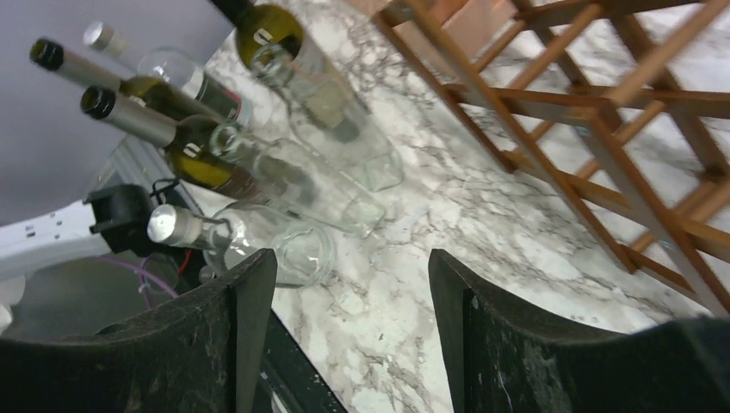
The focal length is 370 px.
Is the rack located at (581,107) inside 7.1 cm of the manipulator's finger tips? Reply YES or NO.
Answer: NO
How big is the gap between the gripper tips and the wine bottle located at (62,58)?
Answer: 37.9 cm
